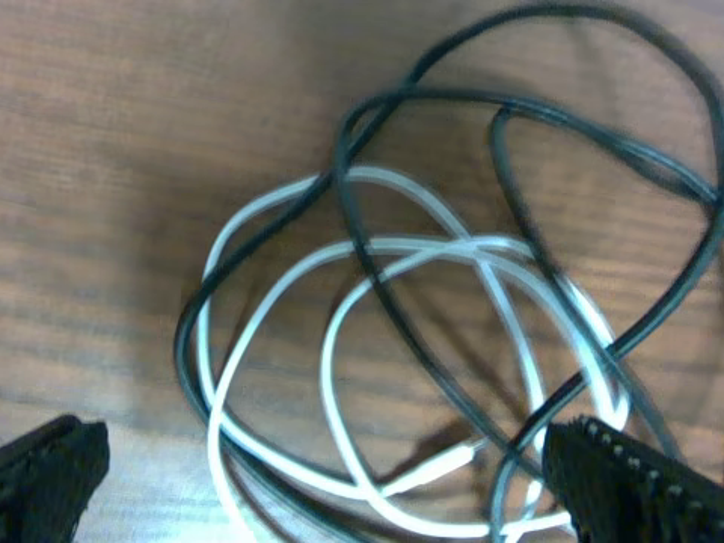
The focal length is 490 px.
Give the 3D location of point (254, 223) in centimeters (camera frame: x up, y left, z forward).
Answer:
(1.5, 3.5, 15.8)

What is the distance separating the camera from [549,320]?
0.589ft

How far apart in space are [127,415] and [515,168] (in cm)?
15.5

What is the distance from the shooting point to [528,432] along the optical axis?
172mm

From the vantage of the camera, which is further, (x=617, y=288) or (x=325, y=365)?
(x=617, y=288)

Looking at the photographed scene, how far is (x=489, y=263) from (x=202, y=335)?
10.0cm

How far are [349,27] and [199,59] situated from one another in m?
0.053

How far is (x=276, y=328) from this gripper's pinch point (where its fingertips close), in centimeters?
6.7

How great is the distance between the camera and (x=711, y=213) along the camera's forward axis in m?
0.199

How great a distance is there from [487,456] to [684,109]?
6.11 inches

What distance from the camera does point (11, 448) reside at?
72 millimetres

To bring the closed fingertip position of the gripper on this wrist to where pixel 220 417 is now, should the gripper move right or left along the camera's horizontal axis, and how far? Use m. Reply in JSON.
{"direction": "left", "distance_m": 0.036}

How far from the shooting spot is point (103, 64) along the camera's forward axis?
15.1 cm

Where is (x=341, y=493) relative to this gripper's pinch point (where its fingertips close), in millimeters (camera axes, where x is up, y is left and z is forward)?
(-37, -1, 61)

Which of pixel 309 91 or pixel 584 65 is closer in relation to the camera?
pixel 309 91

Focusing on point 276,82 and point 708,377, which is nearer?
point 276,82

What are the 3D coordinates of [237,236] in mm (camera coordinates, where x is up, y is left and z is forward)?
(11, 40, 156)

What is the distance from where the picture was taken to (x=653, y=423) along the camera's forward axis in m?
0.185

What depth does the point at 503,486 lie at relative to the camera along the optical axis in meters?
0.170

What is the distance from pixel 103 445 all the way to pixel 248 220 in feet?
0.280

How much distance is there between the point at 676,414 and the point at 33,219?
0.232 meters

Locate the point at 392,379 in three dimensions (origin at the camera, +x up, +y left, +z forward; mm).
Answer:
(-36, -10, 165)

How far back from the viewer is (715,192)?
19.9cm

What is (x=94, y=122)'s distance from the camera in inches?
5.87

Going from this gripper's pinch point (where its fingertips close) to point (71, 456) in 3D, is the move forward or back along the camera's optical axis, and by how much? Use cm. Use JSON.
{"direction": "back", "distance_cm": 1.7}
